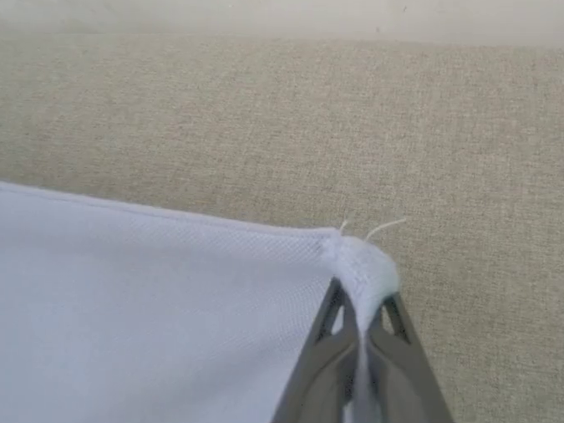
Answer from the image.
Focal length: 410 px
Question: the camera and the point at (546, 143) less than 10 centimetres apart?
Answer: no

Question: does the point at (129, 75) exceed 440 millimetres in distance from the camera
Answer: no

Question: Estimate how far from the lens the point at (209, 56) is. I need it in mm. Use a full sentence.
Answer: The depth of the point at (209, 56) is 342 millimetres.

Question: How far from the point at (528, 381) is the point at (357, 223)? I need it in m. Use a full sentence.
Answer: The estimated distance from the point at (528, 381) to the point at (357, 223) is 0.115 metres.

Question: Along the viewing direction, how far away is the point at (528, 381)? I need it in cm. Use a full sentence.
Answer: The point at (528, 381) has a depth from the camera of 16.4 centimetres.

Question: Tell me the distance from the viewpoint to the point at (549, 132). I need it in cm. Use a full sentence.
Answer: The range from the camera to the point at (549, 132) is 22.5 centimetres.

